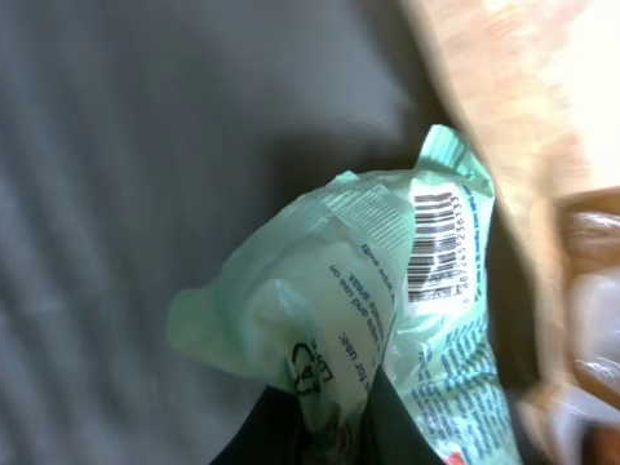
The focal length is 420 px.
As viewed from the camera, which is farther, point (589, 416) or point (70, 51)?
point (589, 416)

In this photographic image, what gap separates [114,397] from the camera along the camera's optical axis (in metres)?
0.12

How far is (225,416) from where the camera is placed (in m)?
0.12

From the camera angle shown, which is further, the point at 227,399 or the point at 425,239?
the point at 227,399

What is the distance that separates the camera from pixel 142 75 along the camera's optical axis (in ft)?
0.32

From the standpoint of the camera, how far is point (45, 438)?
0.373ft

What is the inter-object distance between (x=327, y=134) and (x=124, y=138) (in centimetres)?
4.9

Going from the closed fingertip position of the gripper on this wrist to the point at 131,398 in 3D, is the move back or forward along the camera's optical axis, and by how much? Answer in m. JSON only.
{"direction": "forward", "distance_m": 0.021}

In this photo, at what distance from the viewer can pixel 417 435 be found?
0.202ft

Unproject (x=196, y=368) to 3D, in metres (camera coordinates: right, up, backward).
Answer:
(-0.031, -0.038, -0.118)

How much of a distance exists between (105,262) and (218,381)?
0.04m

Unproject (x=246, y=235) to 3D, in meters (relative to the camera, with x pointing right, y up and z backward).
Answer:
(-0.017, -0.001, -0.112)

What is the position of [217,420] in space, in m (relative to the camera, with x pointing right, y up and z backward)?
(-0.027, -0.055, -0.123)

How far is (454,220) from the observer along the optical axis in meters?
0.10

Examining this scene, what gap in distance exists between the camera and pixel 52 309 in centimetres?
10.7

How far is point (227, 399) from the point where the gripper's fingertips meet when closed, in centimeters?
4.0

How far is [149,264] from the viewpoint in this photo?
10.9 cm

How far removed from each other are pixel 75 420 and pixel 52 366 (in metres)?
0.02

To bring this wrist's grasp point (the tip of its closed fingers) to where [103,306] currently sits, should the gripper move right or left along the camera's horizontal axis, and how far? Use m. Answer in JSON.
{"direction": "left", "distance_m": 0.056}

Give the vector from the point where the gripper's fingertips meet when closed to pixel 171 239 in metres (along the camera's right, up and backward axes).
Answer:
(-0.038, 0.032, -0.014)

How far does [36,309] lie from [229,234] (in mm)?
50

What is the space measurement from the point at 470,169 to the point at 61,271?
106 millimetres

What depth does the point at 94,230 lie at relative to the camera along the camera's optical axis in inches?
4.11

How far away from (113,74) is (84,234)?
0.04 meters
